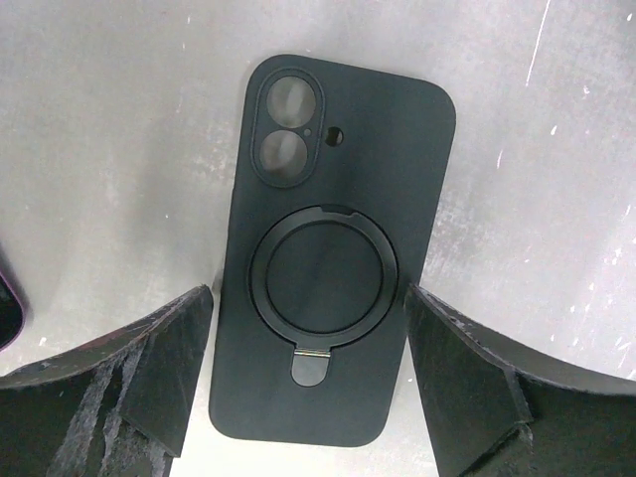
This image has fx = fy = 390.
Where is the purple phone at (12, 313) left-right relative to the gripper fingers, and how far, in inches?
left: 4.5 in
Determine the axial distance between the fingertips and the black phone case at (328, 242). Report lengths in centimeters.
about 1.1 cm
